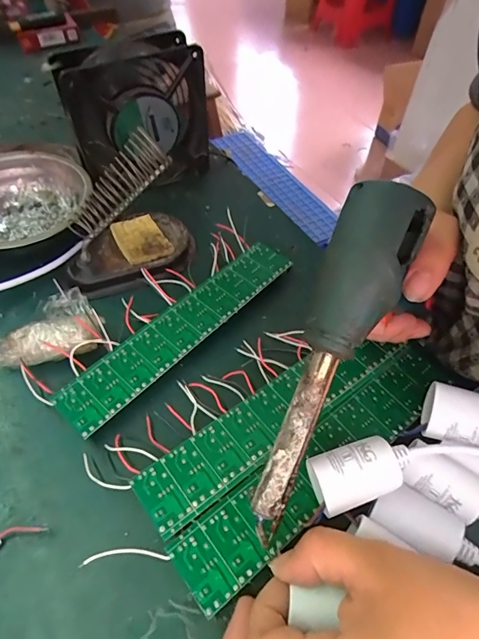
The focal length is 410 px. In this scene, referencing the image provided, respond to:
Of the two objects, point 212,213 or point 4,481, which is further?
point 212,213

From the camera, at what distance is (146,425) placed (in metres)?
0.261

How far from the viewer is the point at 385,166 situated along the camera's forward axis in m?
1.834

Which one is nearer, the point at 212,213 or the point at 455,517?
the point at 455,517

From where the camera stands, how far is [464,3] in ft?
3.908

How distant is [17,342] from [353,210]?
0.229 meters

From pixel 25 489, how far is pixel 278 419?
15.3 centimetres

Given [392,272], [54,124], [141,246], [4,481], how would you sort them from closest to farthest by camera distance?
1. [392,272]
2. [4,481]
3. [141,246]
4. [54,124]

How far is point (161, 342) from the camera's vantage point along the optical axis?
0.289m

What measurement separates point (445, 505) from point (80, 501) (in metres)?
0.201

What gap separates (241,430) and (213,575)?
0.247 feet

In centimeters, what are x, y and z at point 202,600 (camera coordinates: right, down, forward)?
(-1.8, 13.5, 19.8)

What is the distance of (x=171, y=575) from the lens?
0.704ft

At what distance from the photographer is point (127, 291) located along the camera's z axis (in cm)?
33.4

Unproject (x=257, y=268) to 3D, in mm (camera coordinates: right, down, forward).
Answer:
(14, -42, 336)

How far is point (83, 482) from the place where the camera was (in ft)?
0.793

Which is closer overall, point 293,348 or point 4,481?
point 4,481

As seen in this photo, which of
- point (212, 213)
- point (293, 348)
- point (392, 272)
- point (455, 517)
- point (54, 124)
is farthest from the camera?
point (54, 124)

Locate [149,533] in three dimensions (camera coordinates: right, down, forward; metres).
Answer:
(-0.049, 0.116, 0.224)

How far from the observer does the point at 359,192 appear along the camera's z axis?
20.0cm

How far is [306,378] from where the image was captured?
0.196 meters

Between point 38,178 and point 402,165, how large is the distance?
5.383 ft

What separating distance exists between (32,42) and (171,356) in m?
0.631
